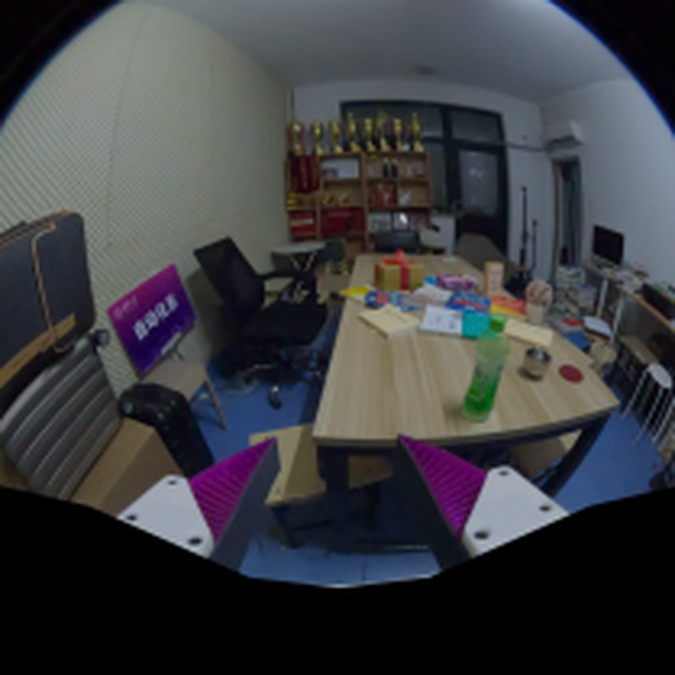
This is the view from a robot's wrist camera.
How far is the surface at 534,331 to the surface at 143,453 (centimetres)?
138.5 centimetres.
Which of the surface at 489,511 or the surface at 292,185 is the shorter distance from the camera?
The surface at 489,511.
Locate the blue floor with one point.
318,560
